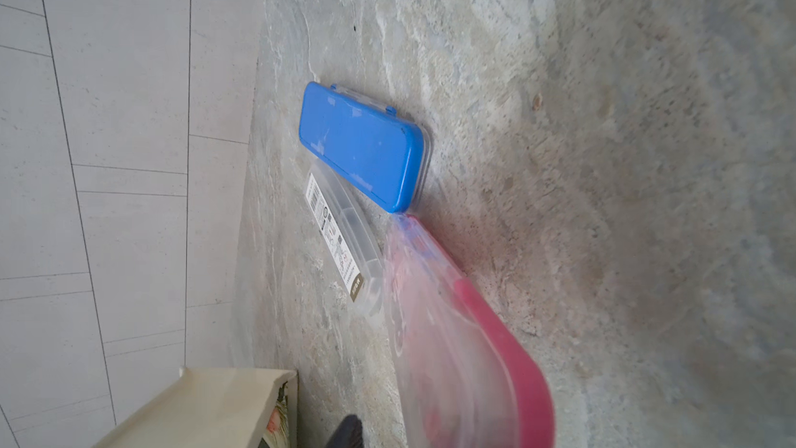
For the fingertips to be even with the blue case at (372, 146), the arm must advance 14.2 cm.
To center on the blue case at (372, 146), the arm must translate left.
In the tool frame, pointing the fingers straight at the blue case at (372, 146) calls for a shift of 3.7 cm left and 4.6 cm up.
